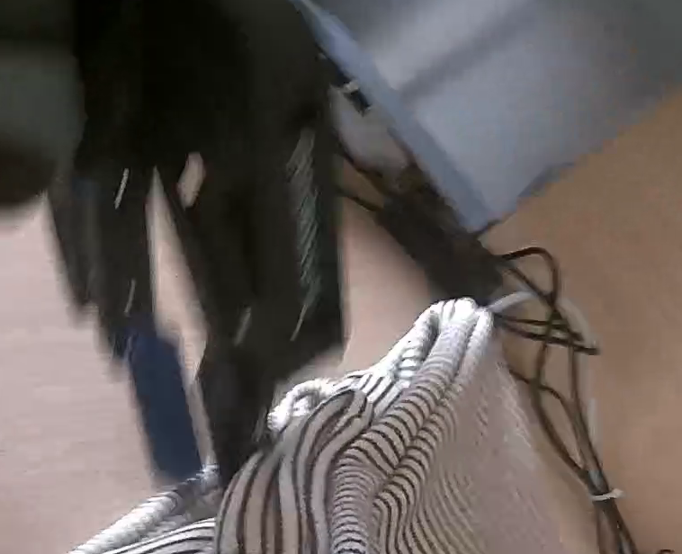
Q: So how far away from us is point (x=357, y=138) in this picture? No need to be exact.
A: 572 mm.
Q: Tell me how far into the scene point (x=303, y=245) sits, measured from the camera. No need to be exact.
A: 124 mm.
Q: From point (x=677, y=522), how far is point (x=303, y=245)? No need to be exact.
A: 500 mm.
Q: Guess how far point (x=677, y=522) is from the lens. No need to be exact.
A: 482 mm.
